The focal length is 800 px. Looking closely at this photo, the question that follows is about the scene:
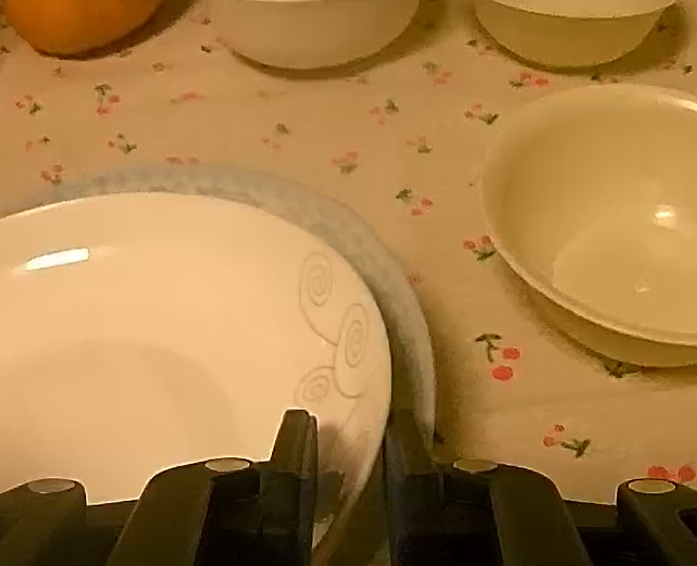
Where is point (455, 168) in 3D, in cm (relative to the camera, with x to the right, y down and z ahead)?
(4.1, -4.3, 30.7)

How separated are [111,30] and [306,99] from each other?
0.364ft

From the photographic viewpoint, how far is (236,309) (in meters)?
0.195

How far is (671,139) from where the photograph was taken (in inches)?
10.42

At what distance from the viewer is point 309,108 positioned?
34.0 cm

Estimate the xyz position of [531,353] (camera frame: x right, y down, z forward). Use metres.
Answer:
(0.056, 0.022, 0.245)

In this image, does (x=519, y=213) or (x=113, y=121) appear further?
(x=113, y=121)

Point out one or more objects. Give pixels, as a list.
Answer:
- blue-rimmed plate [401,278]

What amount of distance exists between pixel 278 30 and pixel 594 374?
19.1cm

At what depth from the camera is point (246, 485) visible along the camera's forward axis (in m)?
0.102

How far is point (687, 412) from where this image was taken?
0.224 metres

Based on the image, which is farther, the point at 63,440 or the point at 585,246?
the point at 585,246

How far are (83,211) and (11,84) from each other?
20.1 cm

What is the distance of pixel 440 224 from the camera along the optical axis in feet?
0.939

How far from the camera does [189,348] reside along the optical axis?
197 mm

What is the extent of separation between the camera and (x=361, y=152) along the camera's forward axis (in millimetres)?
317

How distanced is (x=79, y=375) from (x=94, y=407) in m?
0.011

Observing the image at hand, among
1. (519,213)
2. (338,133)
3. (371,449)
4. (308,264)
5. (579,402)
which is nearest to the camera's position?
(371,449)
